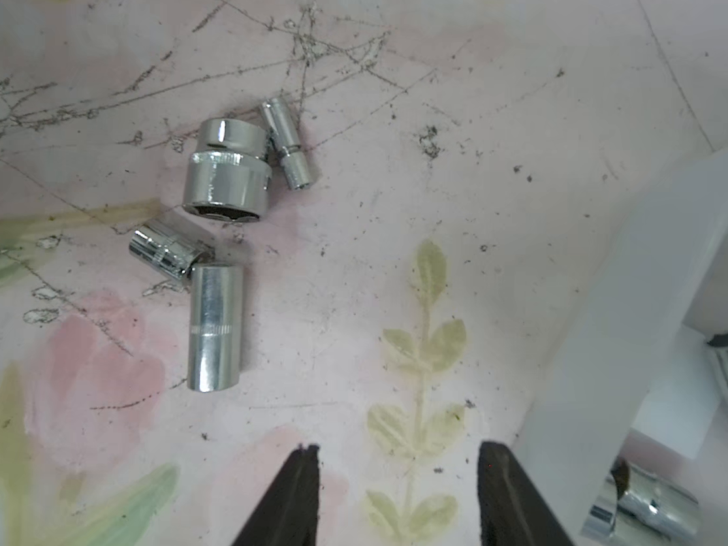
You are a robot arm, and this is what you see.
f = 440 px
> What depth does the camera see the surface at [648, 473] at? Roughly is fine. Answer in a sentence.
The distance from the camera to the surface at [648, 473] comes out to 17 cm.
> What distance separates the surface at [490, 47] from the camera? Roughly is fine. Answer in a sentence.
The surface at [490, 47] has a depth from the camera of 18 cm.
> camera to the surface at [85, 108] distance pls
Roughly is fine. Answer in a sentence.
Along the camera's viewing axis, the surface at [85, 108] is 20 cm out.
